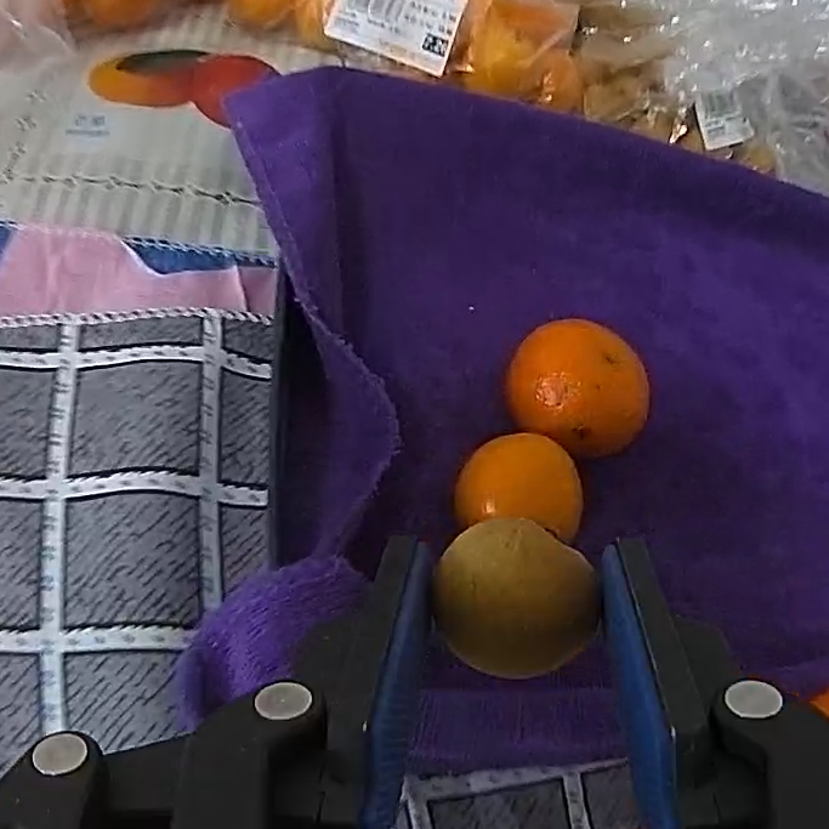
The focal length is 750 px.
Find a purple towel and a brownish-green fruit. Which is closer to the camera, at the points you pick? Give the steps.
Purple towel: pixel (806, 334), depth ≈ 30.0 cm
Brownish-green fruit: pixel (516, 602), depth ≈ 11.1 cm
Comparison: 11.1 < 30.0
Answer: brownish-green fruit
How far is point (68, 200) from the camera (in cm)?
20.7
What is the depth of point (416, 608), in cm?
10.0
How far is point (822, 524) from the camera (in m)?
0.243
